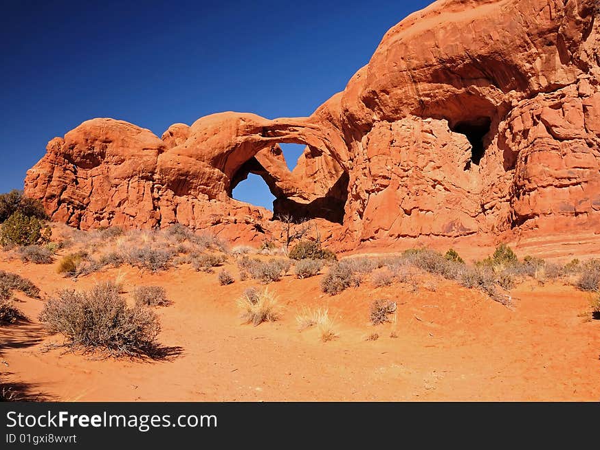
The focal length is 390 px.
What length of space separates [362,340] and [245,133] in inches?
1015

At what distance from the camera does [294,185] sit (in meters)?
38.4

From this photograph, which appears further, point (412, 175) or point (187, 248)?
point (412, 175)

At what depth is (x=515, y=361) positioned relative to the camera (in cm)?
582

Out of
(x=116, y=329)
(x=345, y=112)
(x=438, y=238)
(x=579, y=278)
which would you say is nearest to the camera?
(x=116, y=329)

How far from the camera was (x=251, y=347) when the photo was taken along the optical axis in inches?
283

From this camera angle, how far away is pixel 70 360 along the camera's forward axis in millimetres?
4828

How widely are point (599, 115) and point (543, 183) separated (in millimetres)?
3758

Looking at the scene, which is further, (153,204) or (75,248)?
(153,204)

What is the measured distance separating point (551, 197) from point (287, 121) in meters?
19.8

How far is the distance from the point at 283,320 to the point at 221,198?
2292 cm

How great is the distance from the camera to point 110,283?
39.6 ft

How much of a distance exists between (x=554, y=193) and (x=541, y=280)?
8.45m

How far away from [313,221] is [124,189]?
15022 millimetres

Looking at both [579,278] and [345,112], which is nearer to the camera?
[579,278]

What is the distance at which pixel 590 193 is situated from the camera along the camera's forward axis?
17.5 metres

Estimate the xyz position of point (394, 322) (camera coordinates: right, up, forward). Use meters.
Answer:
(1.96, -2.01, 8.01)

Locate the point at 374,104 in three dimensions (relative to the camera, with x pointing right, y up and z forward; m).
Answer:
(4.75, 7.69, 24.82)

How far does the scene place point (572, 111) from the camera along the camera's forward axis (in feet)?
59.8

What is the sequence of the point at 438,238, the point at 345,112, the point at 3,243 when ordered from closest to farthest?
the point at 3,243, the point at 438,238, the point at 345,112

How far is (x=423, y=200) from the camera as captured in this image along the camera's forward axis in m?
22.4

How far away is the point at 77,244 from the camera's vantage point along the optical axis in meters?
19.8

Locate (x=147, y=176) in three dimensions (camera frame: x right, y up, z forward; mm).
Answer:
(-11207, 3535, 28545)
